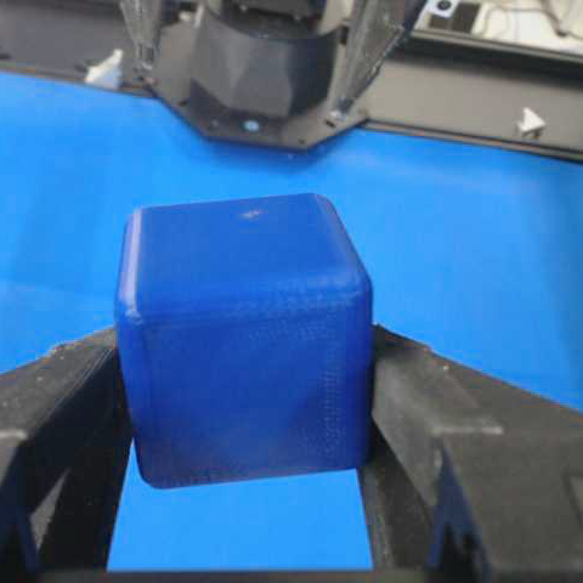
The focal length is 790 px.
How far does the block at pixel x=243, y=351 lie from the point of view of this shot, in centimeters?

It's 12 centimeters away.

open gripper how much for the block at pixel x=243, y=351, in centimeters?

About 4 centimeters, judging by the image.

